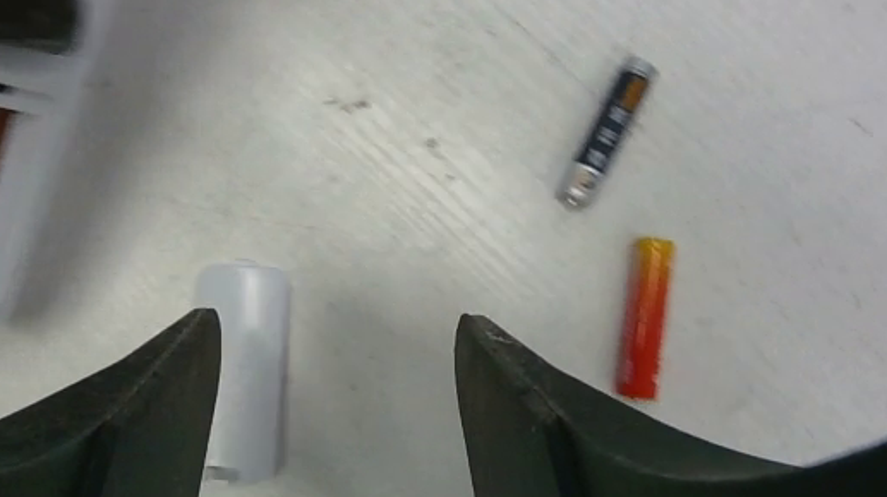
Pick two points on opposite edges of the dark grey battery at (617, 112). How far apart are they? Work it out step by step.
True span ~ 4.3 cm
Opposite edges: (569, 205), (643, 62)
Apparent span = sqrt((643 - 569)**2 + (205 - 62)**2) = 161 px
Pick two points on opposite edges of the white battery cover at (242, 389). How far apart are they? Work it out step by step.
True span ~ 6.4 cm
Opposite edges: (242, 261), (242, 482)
Apparent span = 482 - 261 = 221 px
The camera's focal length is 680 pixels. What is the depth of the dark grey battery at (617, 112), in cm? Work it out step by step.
Distance from the camera = focal length * true span / apparent span = 680 * 4.3 / 161 = 18.2 cm
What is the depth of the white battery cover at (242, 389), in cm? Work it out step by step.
Distance from the camera = focal length * true span / apparent span = 680 * 6.4 / 221 = 19.7 cm
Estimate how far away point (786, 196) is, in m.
0.182
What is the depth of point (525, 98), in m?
0.192
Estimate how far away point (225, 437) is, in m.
0.195
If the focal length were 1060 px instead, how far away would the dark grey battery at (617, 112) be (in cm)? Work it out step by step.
Distance from the camera = focal length * true span / apparent span = 1060 * 4.3 / 161 = 28.3 cm
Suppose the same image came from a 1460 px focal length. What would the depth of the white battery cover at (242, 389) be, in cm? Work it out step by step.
Distance from the camera = focal length * true span / apparent span = 1460 * 6.4 / 221 = 42.3 cm
